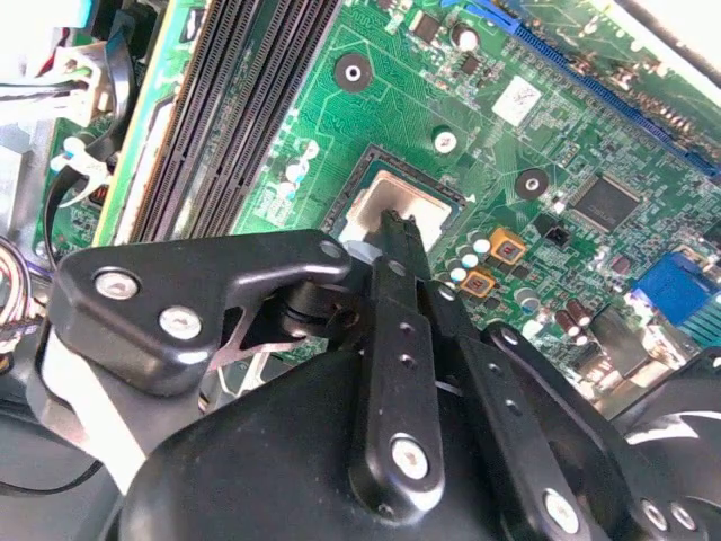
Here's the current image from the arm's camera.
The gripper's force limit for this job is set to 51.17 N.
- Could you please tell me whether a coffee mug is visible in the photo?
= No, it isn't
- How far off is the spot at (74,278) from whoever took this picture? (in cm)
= 6.8
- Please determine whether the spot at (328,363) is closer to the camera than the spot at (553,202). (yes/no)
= yes
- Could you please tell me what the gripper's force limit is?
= 51.17 N
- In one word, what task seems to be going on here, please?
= Disassembly
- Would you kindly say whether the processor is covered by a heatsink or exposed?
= Exposed
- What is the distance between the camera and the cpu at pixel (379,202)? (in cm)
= 16.1
